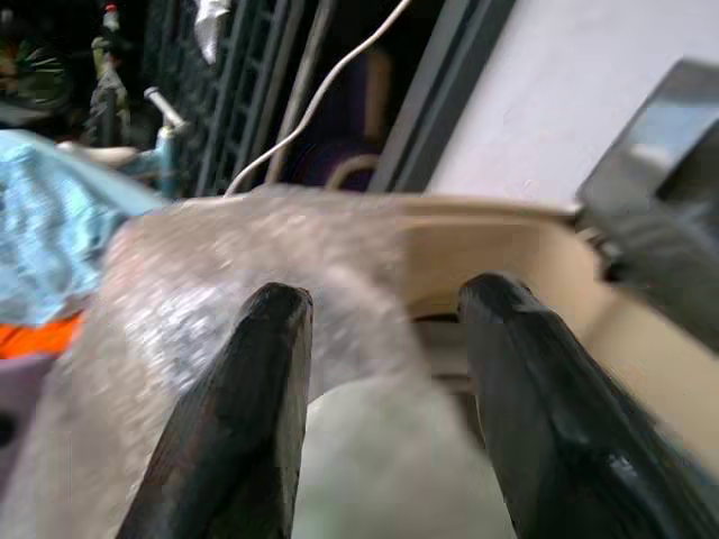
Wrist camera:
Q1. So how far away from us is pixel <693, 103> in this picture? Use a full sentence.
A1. Along the camera's viewing axis, pixel <693, 103> is 35.2 centimeters out.

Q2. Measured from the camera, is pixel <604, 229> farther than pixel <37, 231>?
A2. Nope

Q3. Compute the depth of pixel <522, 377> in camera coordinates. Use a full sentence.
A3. The range from the camera to pixel <522, 377> is 6.7 centimeters.

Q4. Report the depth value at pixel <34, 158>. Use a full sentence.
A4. The distance between the lens and pixel <34, 158> is 62.3 centimeters.

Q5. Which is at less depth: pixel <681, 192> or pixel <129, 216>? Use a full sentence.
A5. The nearer to the camera, of pixel <681, 192> and pixel <129, 216>, is pixel <681, 192>.

